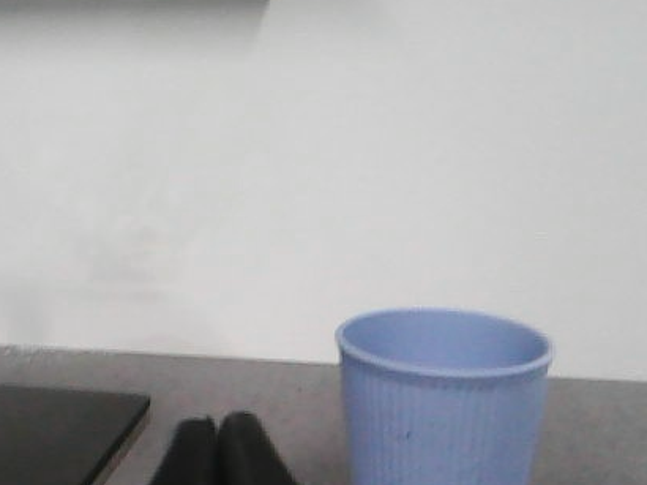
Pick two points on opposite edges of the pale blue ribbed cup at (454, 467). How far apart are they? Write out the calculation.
Actual span: about 6.5 cm
Edges: (350, 450), (528, 480)
Span in the image = sqrt((528 - 350)^2 + (480 - 450)^2) = 181 px
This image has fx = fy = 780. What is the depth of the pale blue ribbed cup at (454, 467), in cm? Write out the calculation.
Distance = focal length * actual span / span in the image = 780 * 6.5 / 181 = 28.0 cm
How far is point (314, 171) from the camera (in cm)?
56.4
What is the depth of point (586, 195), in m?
0.535
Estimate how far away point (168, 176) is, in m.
0.584
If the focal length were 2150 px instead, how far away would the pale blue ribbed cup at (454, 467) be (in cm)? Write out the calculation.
Distance = focal length * actual span / span in the image = 2150 * 6.5 / 181 = 77.2 cm
